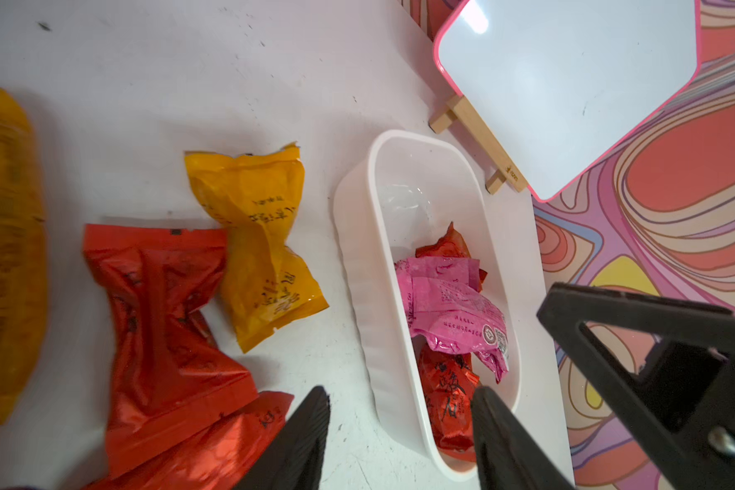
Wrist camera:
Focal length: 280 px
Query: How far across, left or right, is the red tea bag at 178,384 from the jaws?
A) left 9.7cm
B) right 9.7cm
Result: A
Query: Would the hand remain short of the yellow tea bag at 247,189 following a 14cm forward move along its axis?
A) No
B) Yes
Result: A
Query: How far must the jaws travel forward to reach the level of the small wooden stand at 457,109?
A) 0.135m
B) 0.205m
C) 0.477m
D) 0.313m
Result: D
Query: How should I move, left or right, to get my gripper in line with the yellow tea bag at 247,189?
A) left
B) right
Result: A
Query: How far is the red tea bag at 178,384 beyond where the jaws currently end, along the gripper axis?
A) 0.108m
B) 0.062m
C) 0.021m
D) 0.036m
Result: C
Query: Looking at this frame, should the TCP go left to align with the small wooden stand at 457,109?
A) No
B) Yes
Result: A
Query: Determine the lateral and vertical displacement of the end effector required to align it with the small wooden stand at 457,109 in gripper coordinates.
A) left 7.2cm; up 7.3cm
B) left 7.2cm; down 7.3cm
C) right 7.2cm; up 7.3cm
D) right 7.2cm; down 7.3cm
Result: C
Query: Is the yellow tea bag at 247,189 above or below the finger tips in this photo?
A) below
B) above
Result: B
